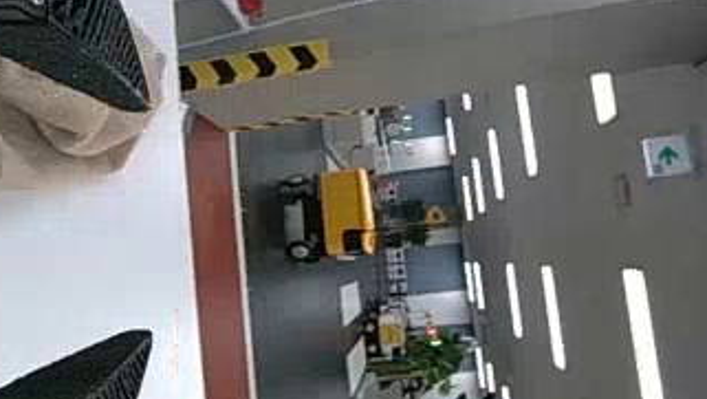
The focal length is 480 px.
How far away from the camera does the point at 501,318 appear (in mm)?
9330

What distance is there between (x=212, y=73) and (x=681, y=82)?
103.22 inches

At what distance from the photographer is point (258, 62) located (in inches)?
84.71

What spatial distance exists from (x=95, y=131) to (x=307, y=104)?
2364 millimetres

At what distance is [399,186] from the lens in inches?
426.72

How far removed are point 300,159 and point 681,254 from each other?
11.313 ft

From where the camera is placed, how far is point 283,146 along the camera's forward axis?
4.494 metres

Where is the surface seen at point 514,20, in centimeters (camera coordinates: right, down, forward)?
(65.8, -73.1, 201.2)

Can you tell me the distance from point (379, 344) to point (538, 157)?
4401 millimetres

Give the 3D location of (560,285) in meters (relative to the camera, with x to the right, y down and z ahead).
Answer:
(2.426, 1.014, 5.654)

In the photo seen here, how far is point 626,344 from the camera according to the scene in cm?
396.1

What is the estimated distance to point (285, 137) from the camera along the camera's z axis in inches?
180.80

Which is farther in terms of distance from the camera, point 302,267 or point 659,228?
point 302,267

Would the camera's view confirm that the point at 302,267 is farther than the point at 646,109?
Yes

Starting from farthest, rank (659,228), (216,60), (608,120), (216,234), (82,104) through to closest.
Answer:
1. (608,120)
2. (659,228)
3. (216,234)
4. (216,60)
5. (82,104)

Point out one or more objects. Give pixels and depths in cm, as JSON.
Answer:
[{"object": "towel", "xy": [42, 131], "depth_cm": 32.9}]

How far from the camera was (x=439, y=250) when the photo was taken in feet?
35.781

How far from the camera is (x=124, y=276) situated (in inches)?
17.29
